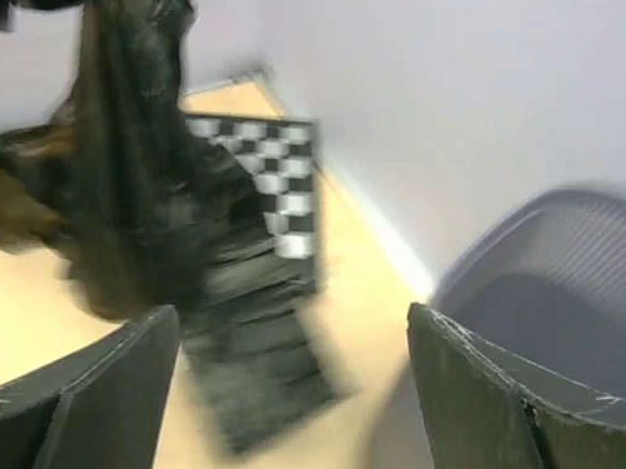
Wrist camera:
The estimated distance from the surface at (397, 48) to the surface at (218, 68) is 41.6 centimeters.
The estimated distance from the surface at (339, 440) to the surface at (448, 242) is 27.5 centimeters.
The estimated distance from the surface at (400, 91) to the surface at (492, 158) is 15.8 centimeters.
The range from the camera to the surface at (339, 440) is 52.5 centimeters.
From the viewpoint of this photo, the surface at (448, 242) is 62.5 centimeters away.
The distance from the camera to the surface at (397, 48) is 59.9 centimeters.
